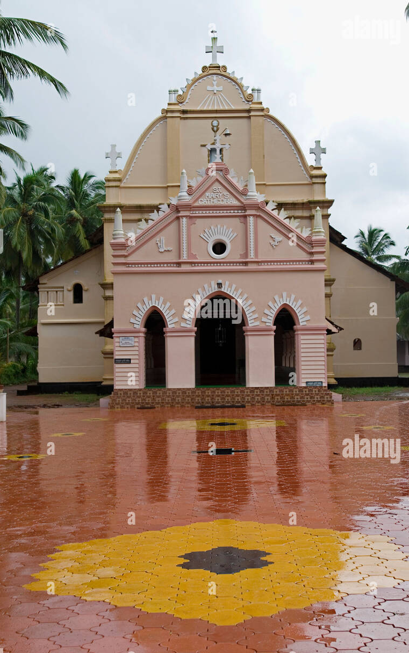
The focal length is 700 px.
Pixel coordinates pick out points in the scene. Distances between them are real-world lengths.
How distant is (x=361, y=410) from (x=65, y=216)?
2962 cm

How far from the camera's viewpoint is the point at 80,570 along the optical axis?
590cm

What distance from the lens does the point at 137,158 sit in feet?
96.4

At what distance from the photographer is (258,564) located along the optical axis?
5964 millimetres

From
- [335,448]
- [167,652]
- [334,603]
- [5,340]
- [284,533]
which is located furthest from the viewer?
[5,340]

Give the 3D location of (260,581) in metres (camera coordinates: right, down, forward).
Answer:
(0.44, 2.00, 5.49)

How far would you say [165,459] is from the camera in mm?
12054

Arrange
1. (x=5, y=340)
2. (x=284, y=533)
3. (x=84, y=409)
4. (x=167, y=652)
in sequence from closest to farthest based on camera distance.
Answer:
1. (x=167, y=652)
2. (x=284, y=533)
3. (x=84, y=409)
4. (x=5, y=340)

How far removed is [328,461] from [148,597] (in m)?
6.76

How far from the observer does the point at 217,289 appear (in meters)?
24.1

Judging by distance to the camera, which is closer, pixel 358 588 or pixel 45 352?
pixel 358 588

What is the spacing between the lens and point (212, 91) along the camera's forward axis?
29471mm

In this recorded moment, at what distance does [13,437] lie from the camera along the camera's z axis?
51.5ft

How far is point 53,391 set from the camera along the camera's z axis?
3055cm

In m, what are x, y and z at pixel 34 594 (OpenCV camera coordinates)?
(-1.29, 2.02, 5.32)

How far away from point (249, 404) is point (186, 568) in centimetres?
1729

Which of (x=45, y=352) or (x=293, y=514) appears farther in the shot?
(x=45, y=352)

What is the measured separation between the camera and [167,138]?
29.1 metres

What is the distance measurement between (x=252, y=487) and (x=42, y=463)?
413 centimetres

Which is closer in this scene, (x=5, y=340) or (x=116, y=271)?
(x=116, y=271)

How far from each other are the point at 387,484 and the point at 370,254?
49.5 meters

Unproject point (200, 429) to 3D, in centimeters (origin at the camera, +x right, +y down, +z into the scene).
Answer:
(-9, 240, 1643)

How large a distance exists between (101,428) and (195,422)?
7.88 ft
